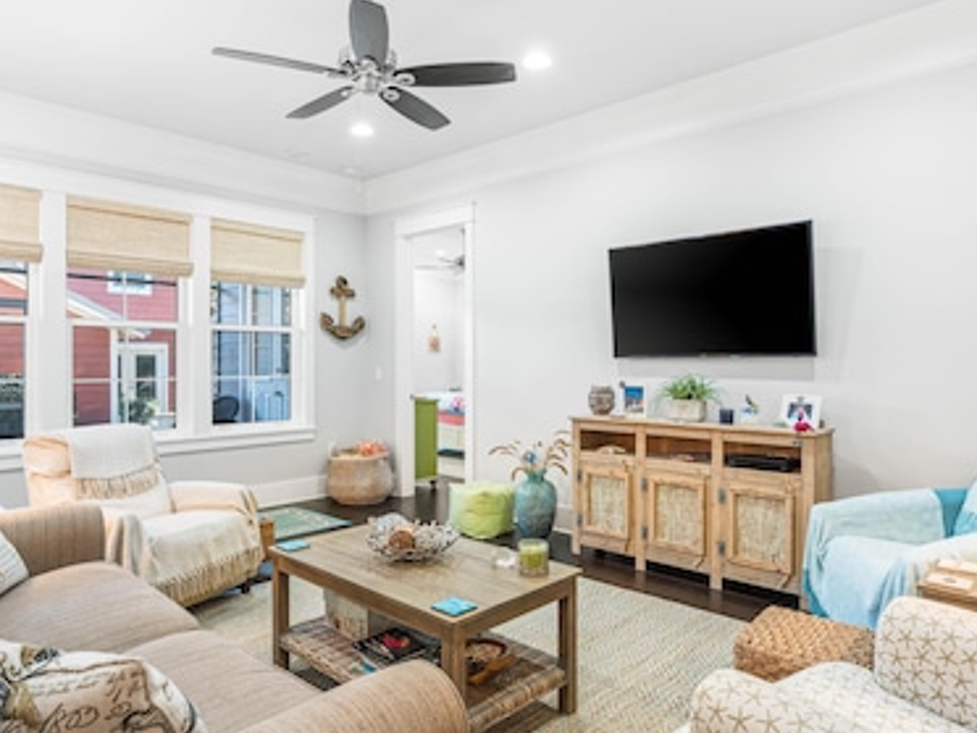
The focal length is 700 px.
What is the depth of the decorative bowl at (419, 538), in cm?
262.7
